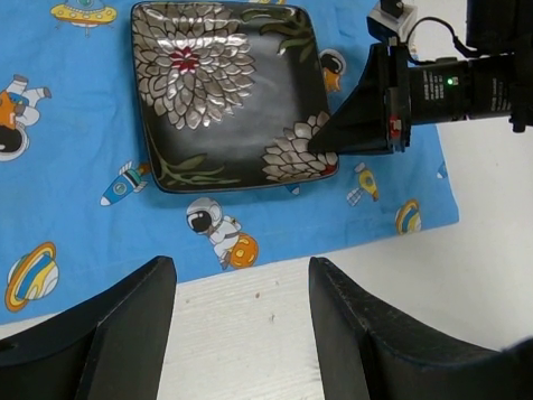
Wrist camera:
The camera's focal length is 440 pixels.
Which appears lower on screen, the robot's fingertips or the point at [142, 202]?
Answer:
the robot's fingertips
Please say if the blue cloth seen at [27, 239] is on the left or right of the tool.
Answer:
left
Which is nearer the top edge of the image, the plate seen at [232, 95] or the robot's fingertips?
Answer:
the plate seen at [232, 95]
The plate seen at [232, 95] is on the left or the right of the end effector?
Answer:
left
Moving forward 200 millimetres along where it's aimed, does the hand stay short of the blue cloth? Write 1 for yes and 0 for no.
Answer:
0
